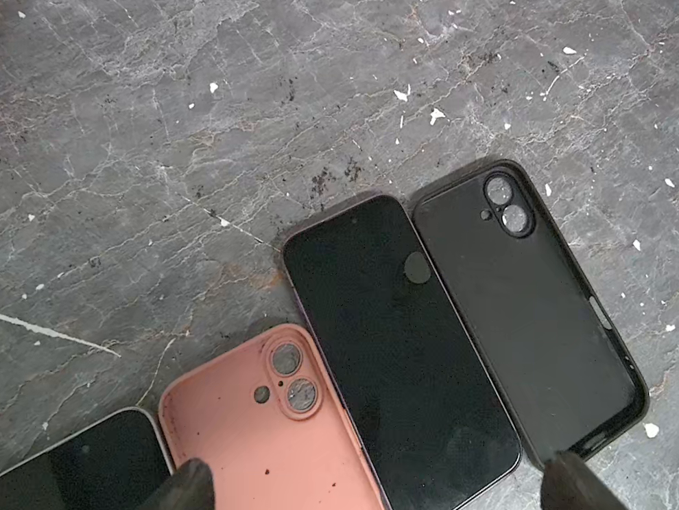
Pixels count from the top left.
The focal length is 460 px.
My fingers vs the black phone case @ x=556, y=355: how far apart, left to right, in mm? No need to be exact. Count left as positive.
-96
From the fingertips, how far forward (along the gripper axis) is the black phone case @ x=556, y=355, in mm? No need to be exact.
132
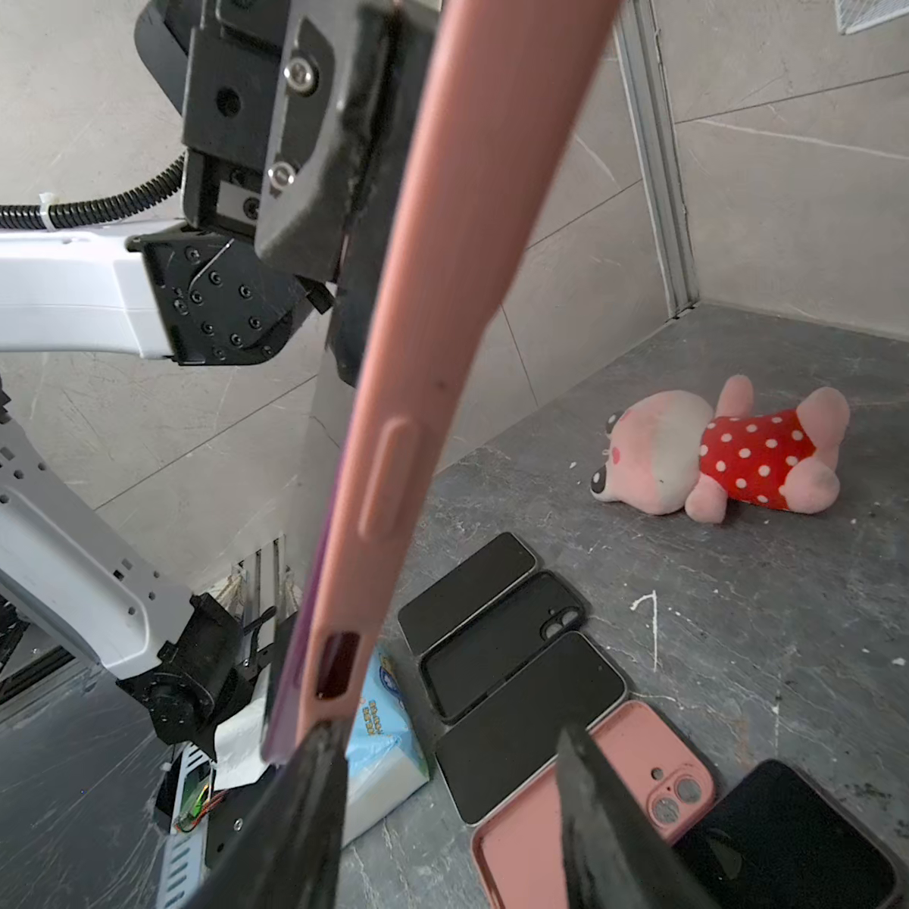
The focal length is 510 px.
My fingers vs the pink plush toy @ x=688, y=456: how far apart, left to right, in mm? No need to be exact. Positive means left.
-202
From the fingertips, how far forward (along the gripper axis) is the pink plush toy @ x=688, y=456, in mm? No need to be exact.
334
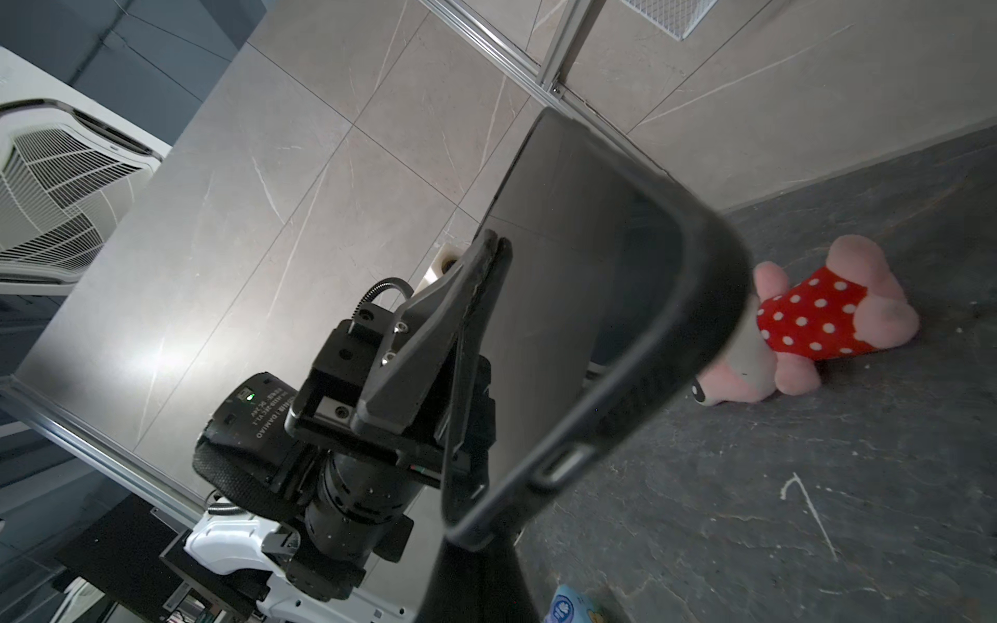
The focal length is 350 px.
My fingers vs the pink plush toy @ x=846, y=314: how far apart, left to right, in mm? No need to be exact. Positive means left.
-311
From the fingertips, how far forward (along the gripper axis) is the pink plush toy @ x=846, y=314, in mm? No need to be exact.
205
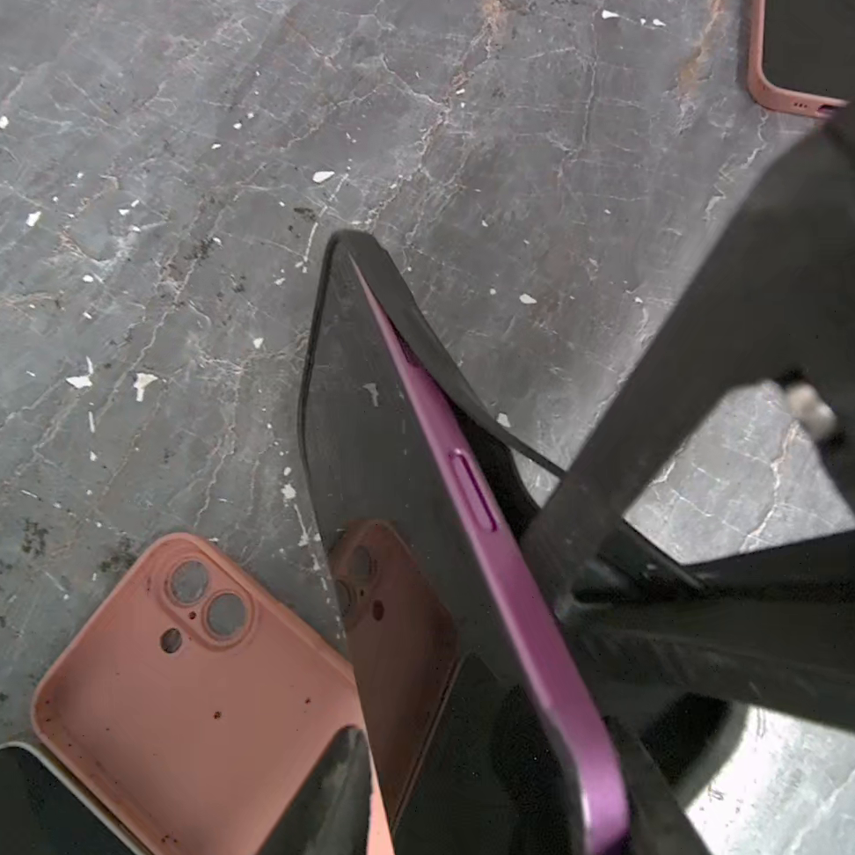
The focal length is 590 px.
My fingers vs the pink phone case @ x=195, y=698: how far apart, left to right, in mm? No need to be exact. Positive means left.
95
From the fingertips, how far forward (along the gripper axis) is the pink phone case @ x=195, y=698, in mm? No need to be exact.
78
